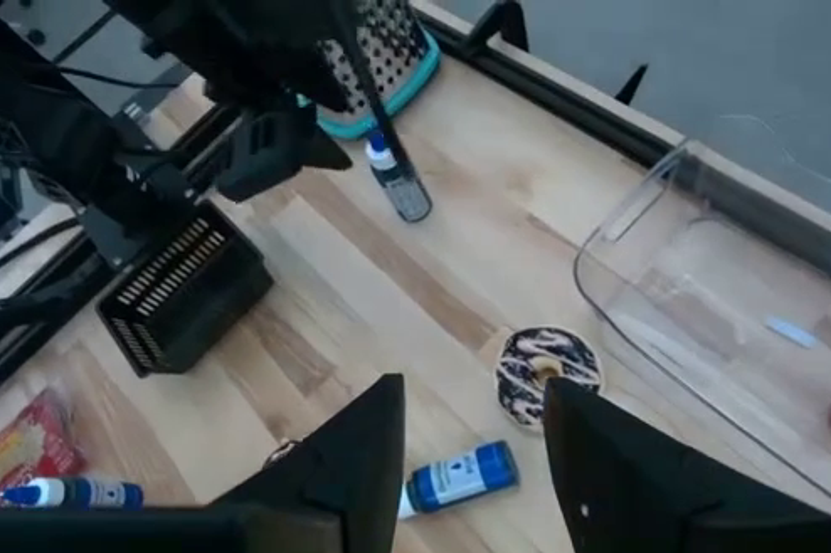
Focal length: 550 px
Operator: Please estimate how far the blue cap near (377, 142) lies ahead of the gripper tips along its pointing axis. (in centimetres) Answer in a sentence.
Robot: Moving straight along its axis, the tool tip reaches the level of the blue cap near (377, 142) after 37.2 centimetres.
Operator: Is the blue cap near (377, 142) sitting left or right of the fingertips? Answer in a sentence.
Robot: Compared with the jaws, the blue cap near (377, 142) is off to the left.
